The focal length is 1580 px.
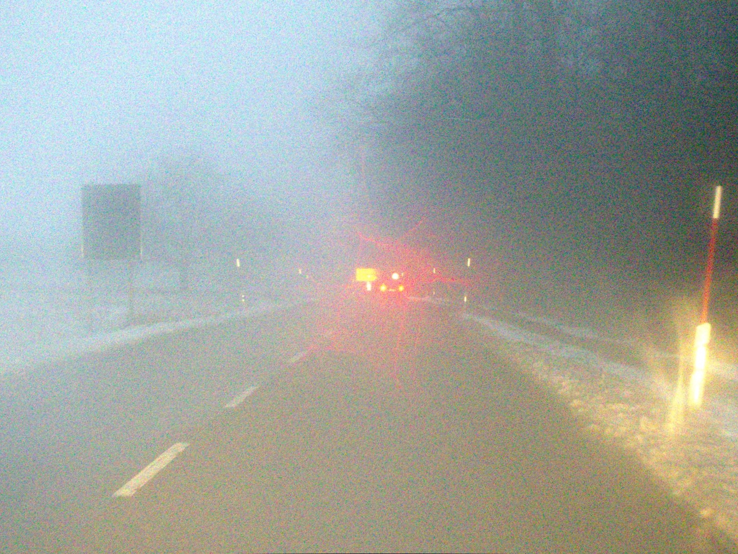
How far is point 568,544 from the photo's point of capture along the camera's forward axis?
8.71 m

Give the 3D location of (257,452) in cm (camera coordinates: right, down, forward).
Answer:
(-87, 136, 1235)

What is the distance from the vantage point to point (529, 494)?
414 inches

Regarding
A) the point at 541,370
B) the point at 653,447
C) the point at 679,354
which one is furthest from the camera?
the point at 541,370

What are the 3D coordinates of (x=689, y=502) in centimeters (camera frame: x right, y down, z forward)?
(206, 144, 1018)

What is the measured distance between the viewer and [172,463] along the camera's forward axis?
38.1 feet

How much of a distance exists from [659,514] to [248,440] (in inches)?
183

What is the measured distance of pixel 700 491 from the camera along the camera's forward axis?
33.7ft

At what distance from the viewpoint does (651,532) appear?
29.9 feet

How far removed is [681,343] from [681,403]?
2.02 m

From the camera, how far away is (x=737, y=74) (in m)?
26.1

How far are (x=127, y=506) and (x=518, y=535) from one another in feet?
8.22

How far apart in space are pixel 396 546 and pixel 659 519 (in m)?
1.85

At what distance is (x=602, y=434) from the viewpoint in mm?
14431

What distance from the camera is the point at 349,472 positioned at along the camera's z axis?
37.4 ft

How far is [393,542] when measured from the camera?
28.2ft

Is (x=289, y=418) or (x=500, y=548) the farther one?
(x=289, y=418)

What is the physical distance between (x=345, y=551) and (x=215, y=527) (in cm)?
96

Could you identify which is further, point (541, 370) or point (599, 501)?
point (541, 370)

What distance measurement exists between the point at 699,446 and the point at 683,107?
55.0 feet

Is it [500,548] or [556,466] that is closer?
[500,548]

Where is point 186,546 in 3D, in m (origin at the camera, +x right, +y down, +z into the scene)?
(-0.96, 1.40, 8.30)

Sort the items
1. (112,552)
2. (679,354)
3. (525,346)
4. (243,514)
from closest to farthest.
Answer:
(112,552) → (243,514) → (679,354) → (525,346)
